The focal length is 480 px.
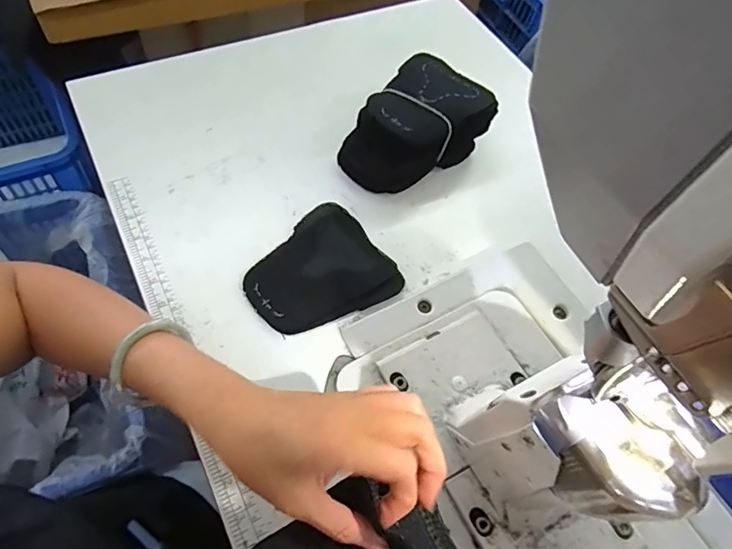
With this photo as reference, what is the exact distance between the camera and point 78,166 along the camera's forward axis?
2.366 ft

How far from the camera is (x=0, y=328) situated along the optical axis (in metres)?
0.32

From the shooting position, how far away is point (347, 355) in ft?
1.35

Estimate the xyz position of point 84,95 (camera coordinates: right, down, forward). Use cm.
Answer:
(-33.2, -21.2, 54.2)

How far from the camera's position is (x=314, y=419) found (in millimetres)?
263

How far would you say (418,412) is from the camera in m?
0.28

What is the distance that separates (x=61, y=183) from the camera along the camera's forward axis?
0.73 meters

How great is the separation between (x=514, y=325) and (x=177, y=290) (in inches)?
11.66

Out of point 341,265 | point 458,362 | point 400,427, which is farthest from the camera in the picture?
point 341,265

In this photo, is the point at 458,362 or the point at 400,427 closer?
the point at 400,427

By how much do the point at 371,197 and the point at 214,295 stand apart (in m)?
0.19

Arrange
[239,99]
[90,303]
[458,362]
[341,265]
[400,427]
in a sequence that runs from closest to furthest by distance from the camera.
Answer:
[400,427], [90,303], [458,362], [341,265], [239,99]

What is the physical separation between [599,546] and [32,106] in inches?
46.60

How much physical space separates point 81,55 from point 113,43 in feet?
0.16

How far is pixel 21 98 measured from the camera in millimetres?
940

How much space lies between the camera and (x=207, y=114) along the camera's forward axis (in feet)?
2.08

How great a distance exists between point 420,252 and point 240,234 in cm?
17.6

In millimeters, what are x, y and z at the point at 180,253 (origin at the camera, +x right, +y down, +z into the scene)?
(-173, -20, 438)

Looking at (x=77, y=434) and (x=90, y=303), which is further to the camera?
(x=77, y=434)

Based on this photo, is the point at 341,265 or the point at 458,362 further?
the point at 341,265

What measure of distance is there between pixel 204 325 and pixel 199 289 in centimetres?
3.4

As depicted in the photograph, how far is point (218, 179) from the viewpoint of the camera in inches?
18.92

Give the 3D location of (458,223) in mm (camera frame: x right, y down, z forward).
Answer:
(93, -52, 503)
